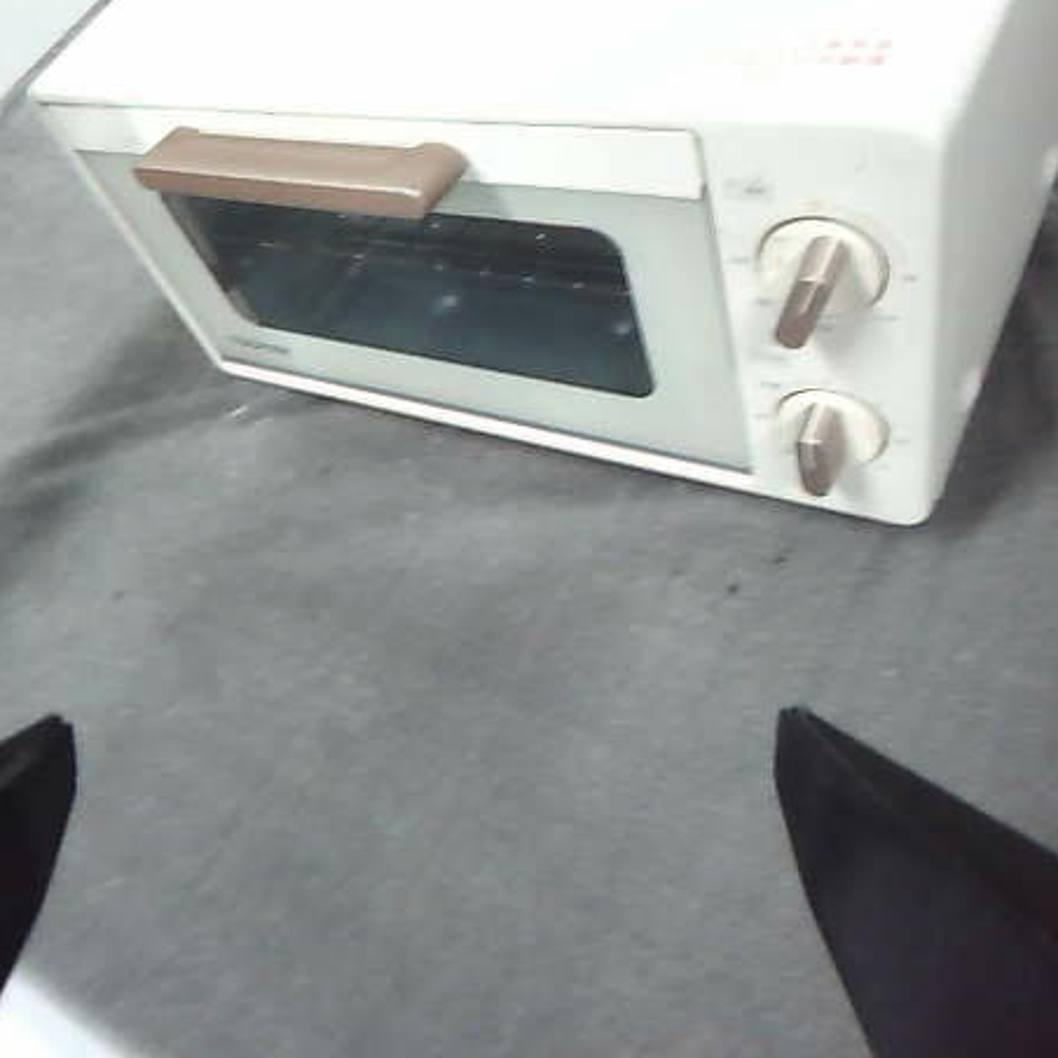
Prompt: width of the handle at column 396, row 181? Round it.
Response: 1 inch

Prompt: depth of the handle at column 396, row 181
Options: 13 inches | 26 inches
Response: 13 inches

